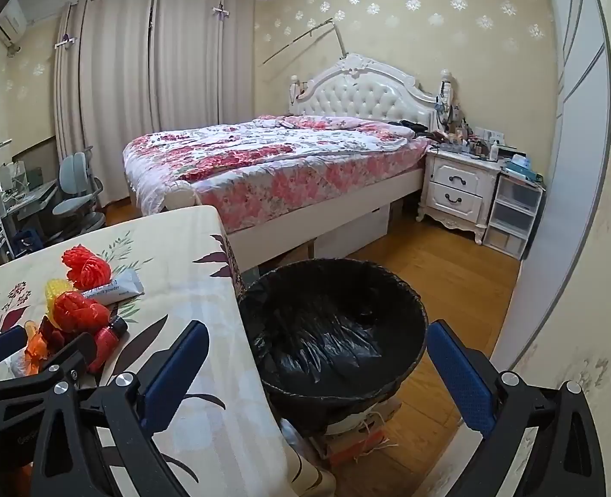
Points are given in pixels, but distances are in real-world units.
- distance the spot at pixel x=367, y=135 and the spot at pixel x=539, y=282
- 4.2 feet.
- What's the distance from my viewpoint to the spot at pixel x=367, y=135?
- 4.9 feet.
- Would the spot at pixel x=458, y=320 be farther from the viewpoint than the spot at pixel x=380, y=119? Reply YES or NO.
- NO.
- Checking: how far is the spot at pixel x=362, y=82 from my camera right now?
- 6.9 feet.
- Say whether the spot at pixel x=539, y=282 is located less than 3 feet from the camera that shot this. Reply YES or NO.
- YES.
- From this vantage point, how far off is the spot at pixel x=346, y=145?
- 3.9 feet.
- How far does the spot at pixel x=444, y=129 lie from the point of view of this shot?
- 5.7 feet.
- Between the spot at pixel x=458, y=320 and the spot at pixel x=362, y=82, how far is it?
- 7.2 feet.
